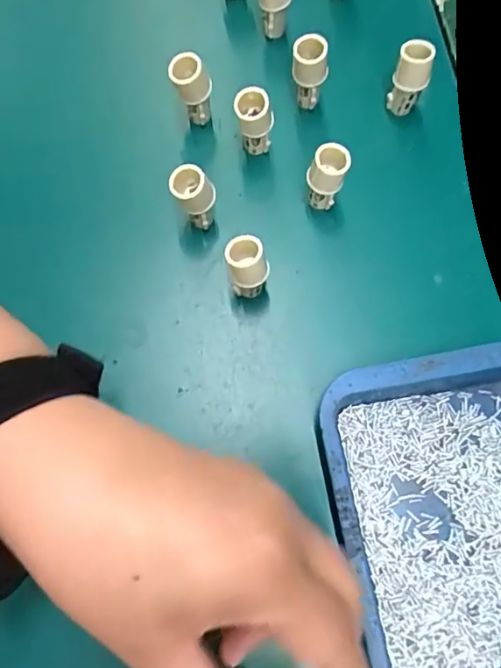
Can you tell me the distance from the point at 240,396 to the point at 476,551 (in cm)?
13.7

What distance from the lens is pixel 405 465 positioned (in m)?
0.261

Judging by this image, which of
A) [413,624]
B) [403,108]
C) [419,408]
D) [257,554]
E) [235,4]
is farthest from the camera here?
[235,4]

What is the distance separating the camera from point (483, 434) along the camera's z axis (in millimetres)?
266

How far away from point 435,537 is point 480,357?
91 millimetres

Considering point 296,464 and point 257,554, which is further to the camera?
point 296,464

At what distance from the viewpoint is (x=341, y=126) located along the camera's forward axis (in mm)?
322

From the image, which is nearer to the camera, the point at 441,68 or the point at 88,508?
the point at 88,508

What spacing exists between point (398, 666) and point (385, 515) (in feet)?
0.207

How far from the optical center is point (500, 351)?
25.6 centimetres

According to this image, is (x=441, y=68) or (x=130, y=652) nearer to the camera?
(x=130, y=652)

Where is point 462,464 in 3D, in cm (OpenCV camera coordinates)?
(10.6, 6.5, 26.0)

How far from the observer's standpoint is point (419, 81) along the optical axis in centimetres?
29.2

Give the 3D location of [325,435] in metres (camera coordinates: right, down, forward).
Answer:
(0.036, 0.048, 0.247)

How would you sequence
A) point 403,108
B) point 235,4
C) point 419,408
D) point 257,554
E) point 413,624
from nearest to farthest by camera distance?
point 257,554 → point 413,624 → point 419,408 → point 403,108 → point 235,4

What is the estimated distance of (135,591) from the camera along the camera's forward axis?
6.31 inches

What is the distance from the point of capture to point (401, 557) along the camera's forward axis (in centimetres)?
24.7

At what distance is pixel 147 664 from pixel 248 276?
168 millimetres

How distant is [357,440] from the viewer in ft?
0.859

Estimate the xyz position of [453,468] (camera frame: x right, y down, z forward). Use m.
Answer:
(0.101, 0.067, 0.260)

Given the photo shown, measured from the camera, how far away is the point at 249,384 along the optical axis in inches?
10.96

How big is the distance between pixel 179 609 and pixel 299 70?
0.272 m

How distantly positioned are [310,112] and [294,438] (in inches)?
7.77
